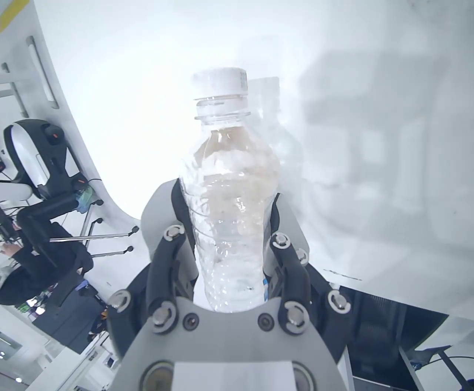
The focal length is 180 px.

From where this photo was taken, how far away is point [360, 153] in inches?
Approximately 4.6 inches.
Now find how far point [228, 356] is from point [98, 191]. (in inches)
Best guess: 77.1 inches.
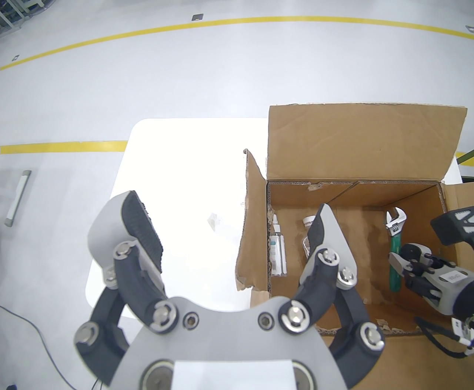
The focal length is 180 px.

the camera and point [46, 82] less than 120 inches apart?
Yes.
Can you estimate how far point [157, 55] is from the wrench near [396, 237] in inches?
85.5 inches or so.
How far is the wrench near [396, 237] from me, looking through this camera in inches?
It's about 12.1 inches away.
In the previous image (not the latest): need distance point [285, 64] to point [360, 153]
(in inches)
3.0 inches
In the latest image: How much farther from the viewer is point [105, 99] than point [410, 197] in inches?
By about 45.9 inches.
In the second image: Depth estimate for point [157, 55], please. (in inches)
Point [157, 55] sits about 63.4 inches away.
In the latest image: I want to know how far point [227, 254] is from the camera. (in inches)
Roughly 17.4 inches from the viewpoint.
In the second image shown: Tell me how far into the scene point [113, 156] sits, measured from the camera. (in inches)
Roughly 51.8 inches.
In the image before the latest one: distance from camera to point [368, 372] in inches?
Point [368, 372] sits about 21.1 inches away.
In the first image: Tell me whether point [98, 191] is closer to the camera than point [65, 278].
No.
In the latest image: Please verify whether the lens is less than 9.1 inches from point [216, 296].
No.
